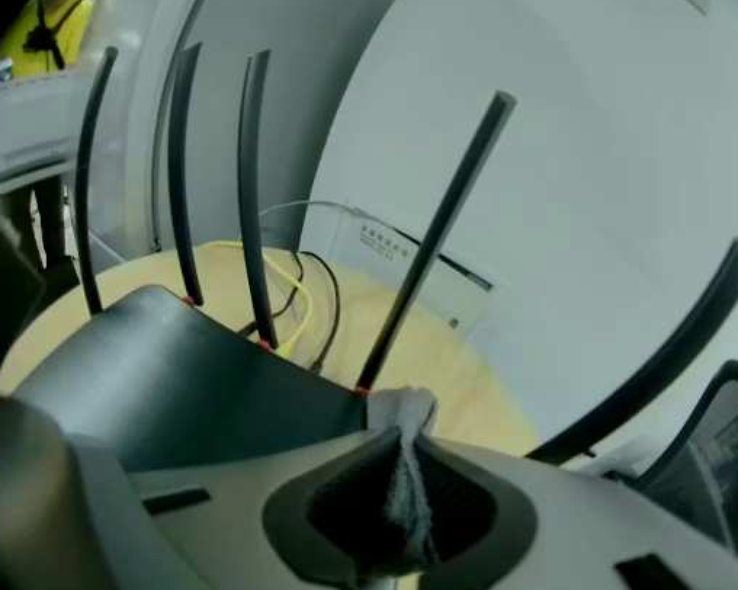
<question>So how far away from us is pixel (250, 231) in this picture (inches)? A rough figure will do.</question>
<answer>5</answer>
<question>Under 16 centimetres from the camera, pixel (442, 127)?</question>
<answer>No</answer>
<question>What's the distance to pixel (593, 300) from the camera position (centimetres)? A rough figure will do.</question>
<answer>26</answer>
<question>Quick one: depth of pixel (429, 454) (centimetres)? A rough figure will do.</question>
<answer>8</answer>
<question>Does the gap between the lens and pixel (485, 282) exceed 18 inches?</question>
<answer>No</answer>
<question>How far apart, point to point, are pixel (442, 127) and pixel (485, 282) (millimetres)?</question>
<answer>270</answer>
